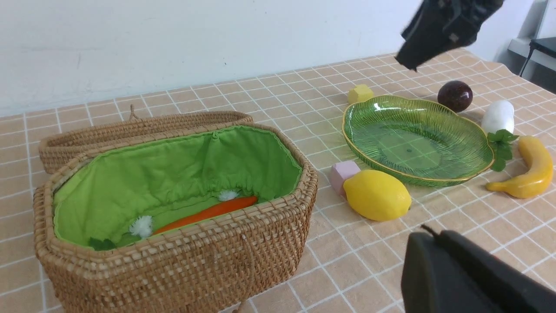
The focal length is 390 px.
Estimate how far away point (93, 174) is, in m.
0.409
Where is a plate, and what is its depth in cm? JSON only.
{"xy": [414, 140], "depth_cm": 71.9}
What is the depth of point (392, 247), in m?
0.520
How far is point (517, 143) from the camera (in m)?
0.702
